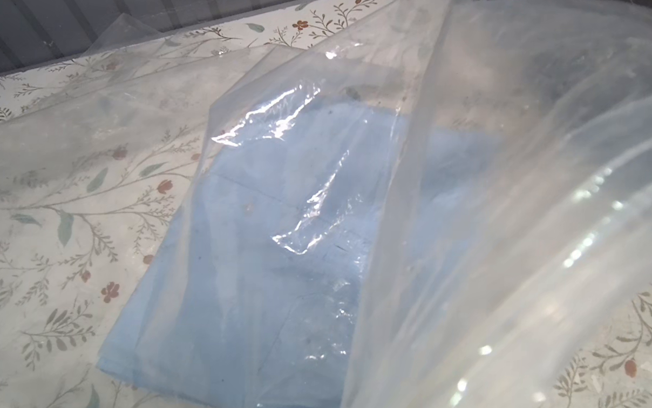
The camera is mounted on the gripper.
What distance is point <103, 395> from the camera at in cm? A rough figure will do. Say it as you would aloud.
Twenty-six centimetres.
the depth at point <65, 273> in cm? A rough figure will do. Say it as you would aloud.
Thirty-two centimetres.
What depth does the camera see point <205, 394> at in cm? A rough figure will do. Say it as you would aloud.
Twenty-four centimetres.
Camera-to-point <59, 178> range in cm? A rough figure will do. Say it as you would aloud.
Thirty-eight centimetres.
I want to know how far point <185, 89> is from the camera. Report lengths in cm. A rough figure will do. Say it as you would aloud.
Forty-three centimetres.
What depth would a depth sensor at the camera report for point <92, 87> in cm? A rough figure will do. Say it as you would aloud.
Forty-six centimetres.
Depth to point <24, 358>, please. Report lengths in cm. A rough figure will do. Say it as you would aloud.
Twenty-eight centimetres.
